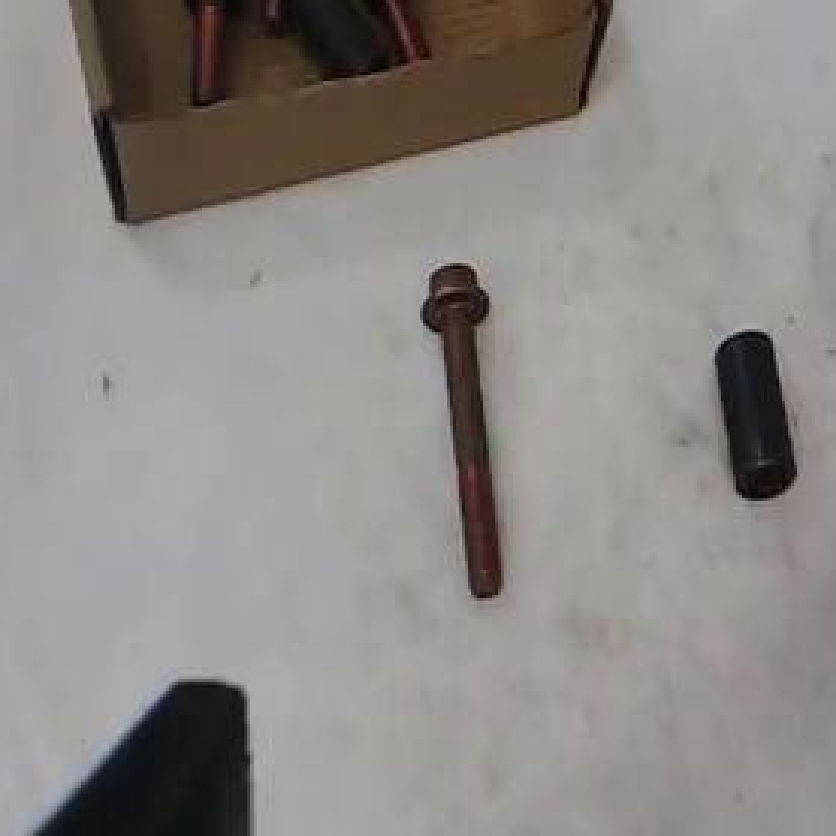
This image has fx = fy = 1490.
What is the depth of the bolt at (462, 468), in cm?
36.4
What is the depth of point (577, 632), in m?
0.349
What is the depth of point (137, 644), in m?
0.332
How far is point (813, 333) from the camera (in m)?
0.383
